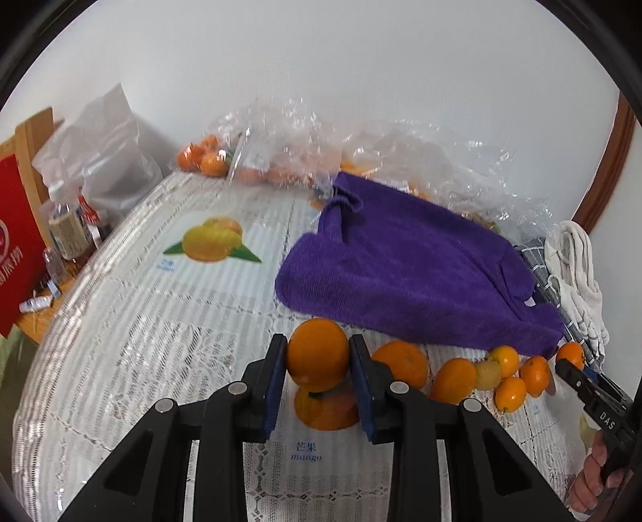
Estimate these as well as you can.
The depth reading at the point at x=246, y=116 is 26.3 cm.
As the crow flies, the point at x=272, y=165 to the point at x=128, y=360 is 25.8 cm.
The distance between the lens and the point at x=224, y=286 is 17.9 cm.
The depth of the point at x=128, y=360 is 11.7 cm.
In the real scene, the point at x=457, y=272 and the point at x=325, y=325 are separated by 23.2 cm, point to point.
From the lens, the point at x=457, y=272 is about 27.1 cm away.
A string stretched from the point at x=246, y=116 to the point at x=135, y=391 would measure 31.9 cm.
